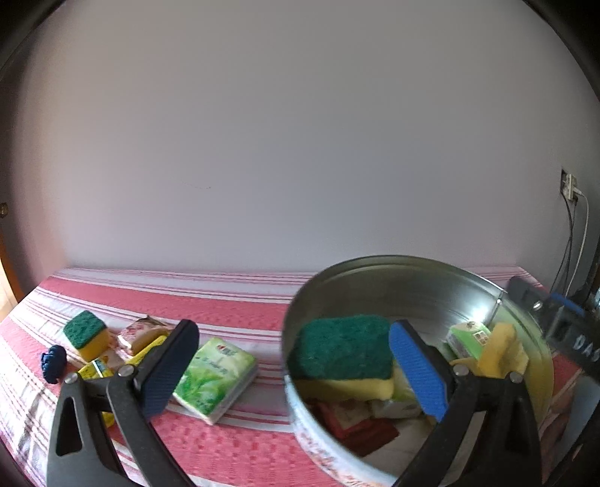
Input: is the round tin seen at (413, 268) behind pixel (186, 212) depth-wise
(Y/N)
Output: N
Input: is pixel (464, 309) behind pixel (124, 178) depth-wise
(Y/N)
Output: N
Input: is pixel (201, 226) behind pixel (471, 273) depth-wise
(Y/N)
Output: Y
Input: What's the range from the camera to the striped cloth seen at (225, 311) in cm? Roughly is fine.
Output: 29 centimetres
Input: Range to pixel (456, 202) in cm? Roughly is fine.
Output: 34 centimetres
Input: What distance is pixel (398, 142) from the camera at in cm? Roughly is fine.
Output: 30 centimetres
